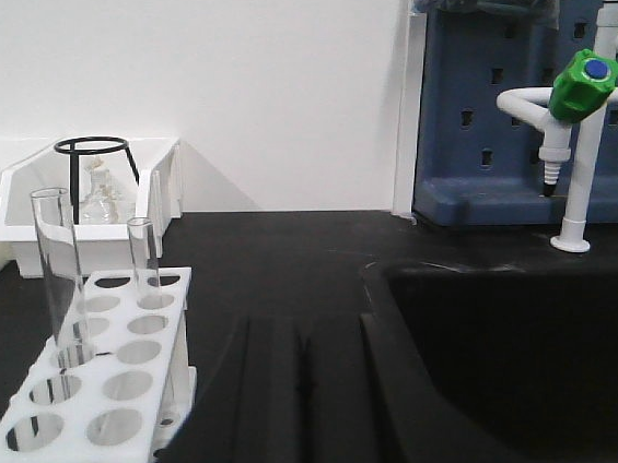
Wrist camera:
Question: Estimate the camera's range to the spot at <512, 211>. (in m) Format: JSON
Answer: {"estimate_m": 0.70}

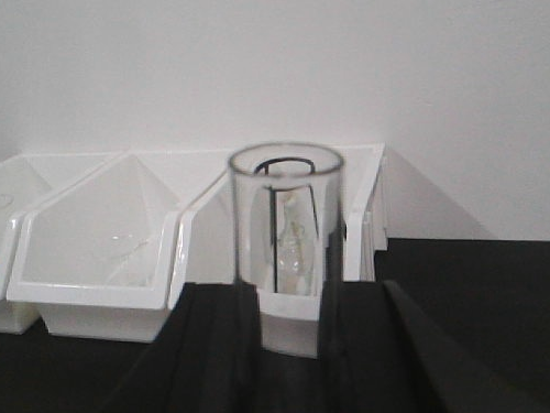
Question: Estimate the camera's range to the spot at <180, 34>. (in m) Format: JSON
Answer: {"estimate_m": 0.60}

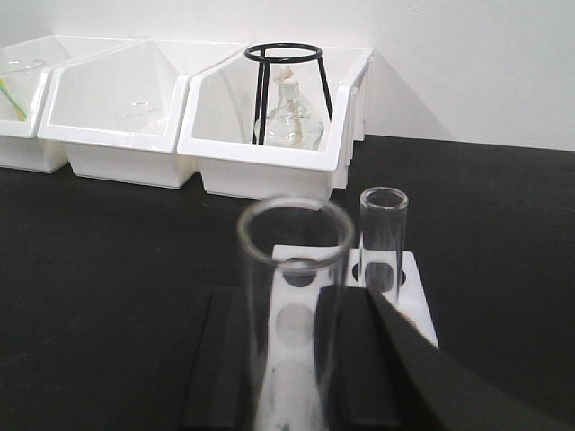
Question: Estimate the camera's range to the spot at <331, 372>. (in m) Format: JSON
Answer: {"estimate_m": 0.09}

